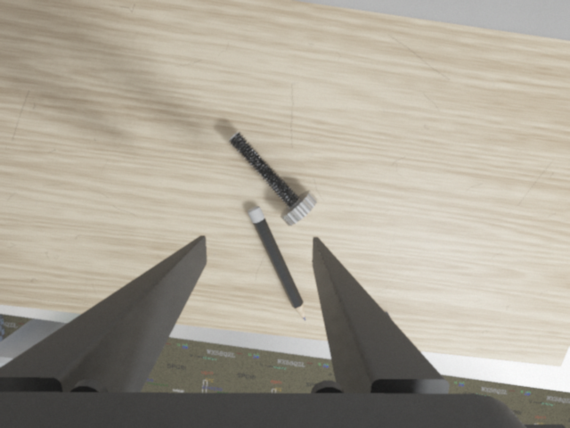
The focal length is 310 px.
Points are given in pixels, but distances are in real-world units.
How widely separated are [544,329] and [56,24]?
444mm

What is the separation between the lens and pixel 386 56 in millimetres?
211

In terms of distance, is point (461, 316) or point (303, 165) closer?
point (303, 165)

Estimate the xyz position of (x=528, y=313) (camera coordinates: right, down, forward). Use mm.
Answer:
(207, 84, 261)

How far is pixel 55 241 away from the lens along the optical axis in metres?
0.244

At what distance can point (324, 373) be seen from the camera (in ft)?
4.186

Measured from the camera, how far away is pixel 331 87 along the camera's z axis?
216 millimetres

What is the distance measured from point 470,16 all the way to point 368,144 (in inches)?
4.12

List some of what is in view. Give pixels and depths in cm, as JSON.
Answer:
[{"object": "pencil", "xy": [276, 259], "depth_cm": 23.8}, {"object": "bolt", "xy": [277, 184], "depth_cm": 21.4}]

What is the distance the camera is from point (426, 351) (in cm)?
27.0

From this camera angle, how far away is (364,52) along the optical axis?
0.210m

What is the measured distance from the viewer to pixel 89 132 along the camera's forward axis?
223 mm

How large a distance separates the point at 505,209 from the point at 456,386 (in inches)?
55.02

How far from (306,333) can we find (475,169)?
0.187m

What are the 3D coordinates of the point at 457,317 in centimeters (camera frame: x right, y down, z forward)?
(14.7, 8.9, 26.2)

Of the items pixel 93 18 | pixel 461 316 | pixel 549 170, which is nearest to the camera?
pixel 93 18

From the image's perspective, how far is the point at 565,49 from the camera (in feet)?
0.687

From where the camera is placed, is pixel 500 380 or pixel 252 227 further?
pixel 500 380
